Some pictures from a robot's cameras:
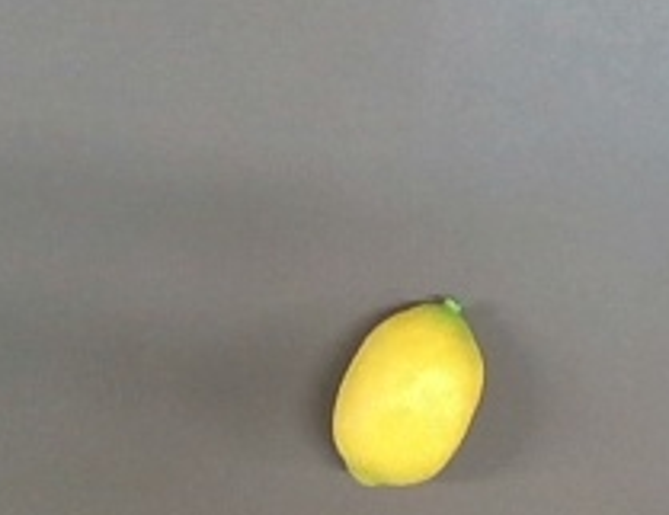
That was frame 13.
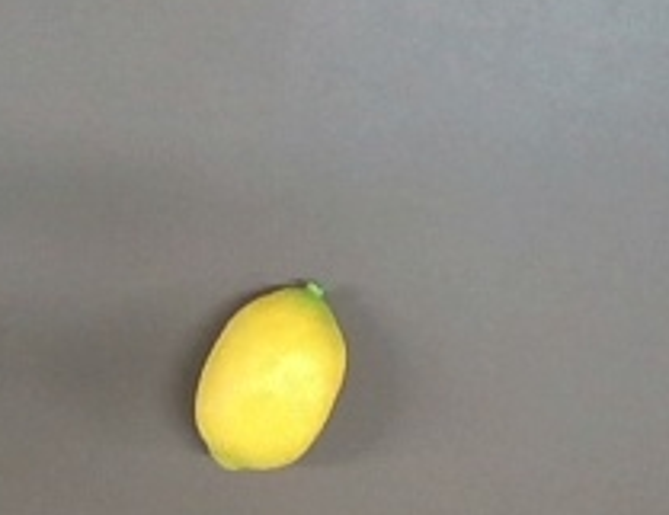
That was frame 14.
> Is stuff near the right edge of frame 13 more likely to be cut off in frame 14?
no
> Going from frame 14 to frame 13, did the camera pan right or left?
left
